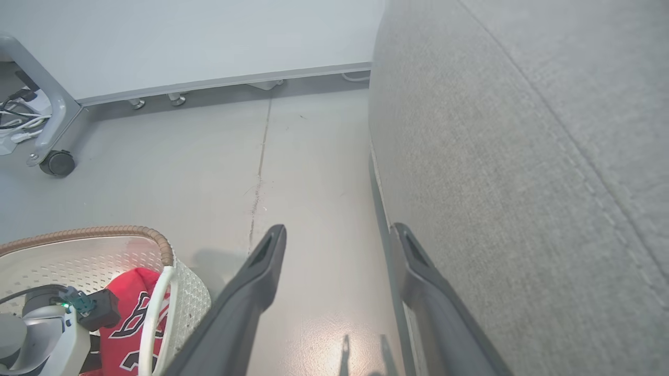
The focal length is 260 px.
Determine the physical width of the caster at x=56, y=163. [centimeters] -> I'd put it at 6.0 cm.
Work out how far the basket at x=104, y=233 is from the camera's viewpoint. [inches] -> The basket at x=104, y=233 sits about 11.6 in away.
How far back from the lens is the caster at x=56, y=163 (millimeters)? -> 539 mm or so.
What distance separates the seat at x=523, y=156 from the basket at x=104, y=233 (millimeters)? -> I'd say 403 mm.
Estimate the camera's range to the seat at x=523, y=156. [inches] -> Roughly 4.3 in from the viewpoint.
